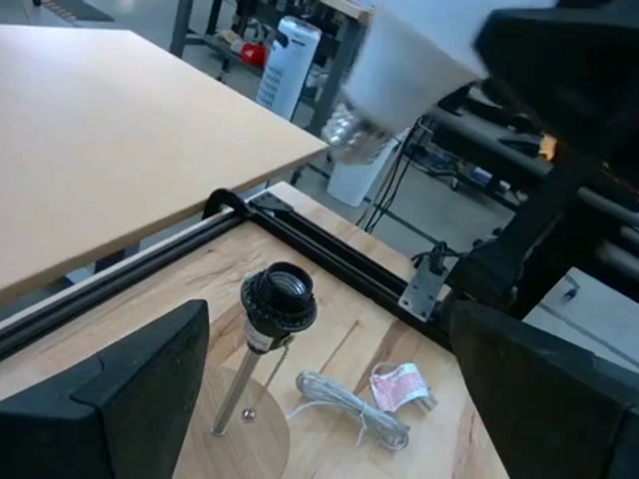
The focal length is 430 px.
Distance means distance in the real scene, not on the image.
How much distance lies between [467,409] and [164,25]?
140.98 inches

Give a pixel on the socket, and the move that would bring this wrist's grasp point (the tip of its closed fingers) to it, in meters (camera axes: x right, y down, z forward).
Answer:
[278, 296], offset (-0.030, 0.016, 0.166)

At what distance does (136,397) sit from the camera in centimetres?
6.6

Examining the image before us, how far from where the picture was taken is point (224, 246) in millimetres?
648

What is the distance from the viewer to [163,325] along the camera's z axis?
0.280 feet

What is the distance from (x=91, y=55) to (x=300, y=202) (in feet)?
2.203

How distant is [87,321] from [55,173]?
0.943 feet

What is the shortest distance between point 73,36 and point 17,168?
0.677 meters

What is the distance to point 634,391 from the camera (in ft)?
0.212

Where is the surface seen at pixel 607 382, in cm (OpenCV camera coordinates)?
(4.3, 2.2, 6.7)

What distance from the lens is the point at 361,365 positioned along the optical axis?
568 mm

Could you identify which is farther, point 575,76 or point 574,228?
point 574,228

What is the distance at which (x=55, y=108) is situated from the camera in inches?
30.06

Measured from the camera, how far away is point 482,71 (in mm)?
144

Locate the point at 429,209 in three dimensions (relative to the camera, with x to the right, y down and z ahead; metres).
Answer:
(0.766, -0.209, 3.094)

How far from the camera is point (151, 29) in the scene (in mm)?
3124

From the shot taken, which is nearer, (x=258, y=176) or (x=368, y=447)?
(x=368, y=447)

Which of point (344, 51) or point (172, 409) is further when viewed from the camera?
point (344, 51)

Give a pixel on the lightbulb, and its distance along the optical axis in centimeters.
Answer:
[409,73], 15.3 centimeters
